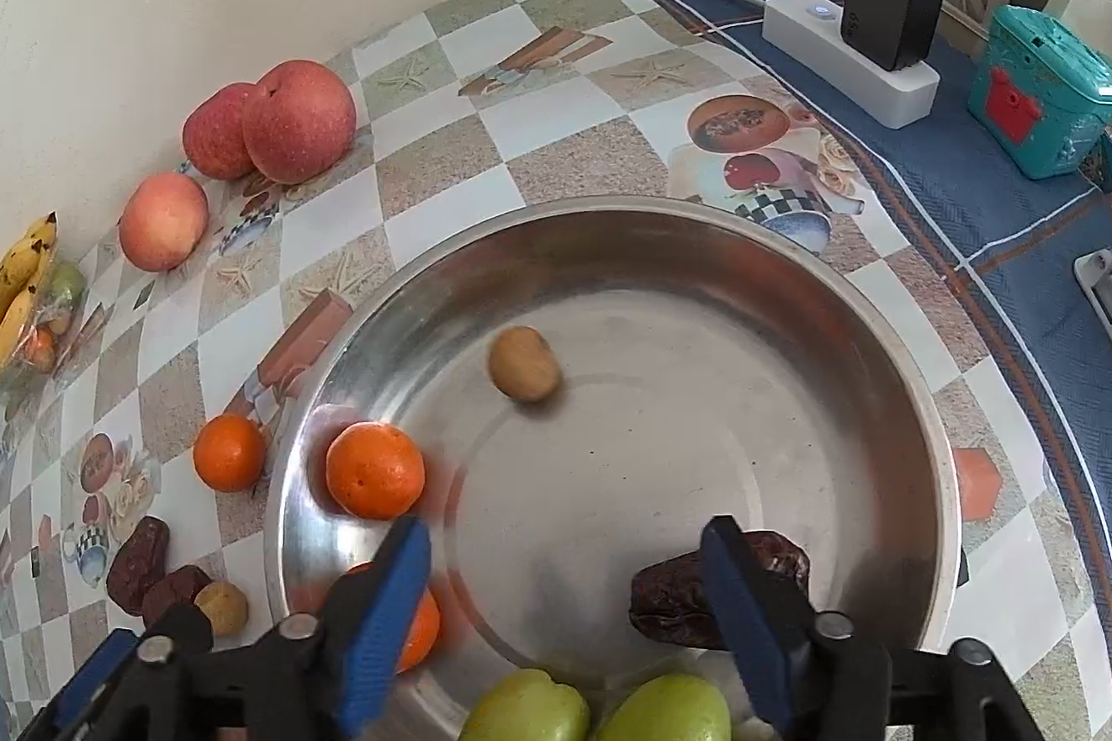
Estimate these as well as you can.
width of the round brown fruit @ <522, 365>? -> Just about 24 millimeters.
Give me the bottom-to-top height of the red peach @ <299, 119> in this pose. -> Its top is 50 millimeters up.
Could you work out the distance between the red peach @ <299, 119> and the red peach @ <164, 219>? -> 119 millimeters or so.
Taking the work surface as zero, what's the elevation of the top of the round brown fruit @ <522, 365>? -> Its top is 15 millimeters up.
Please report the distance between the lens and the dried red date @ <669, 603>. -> Close to 139 millimeters.
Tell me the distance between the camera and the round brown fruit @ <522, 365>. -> The depth is 180 millimeters.
